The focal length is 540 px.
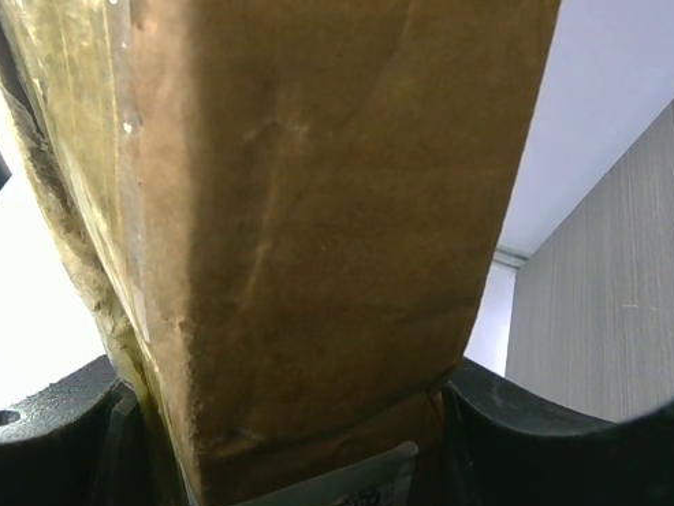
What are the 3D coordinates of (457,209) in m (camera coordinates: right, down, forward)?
(0.016, -0.006, 0.075)

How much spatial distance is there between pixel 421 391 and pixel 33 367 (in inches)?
33.35

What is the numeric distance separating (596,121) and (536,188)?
147 mm

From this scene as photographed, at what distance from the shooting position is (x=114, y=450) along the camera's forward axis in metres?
0.078

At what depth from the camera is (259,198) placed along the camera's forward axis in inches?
2.46

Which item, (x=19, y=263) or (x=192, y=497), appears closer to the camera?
(x=192, y=497)

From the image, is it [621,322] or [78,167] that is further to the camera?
[621,322]

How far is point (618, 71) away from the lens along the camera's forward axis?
0.667 meters

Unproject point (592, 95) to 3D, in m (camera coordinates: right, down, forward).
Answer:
(0.323, -0.200, 0.700)

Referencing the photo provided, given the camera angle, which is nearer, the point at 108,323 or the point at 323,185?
the point at 323,185

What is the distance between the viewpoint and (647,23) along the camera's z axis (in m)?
0.614

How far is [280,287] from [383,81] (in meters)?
0.028

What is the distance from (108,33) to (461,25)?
41 mm

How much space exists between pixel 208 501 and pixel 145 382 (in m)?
0.023

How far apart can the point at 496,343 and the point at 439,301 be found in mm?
893

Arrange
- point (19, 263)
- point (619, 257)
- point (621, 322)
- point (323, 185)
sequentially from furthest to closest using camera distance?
point (19, 263) > point (619, 257) > point (621, 322) > point (323, 185)

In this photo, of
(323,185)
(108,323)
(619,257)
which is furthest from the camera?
(619,257)

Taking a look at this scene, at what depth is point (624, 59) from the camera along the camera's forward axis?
65.3 cm

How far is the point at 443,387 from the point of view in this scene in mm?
90

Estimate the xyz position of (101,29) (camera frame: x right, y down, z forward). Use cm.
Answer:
(-2.8, -2.7, 6.2)

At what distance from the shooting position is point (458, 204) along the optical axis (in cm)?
7.4

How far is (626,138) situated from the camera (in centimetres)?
73.4

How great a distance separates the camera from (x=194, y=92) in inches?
2.21
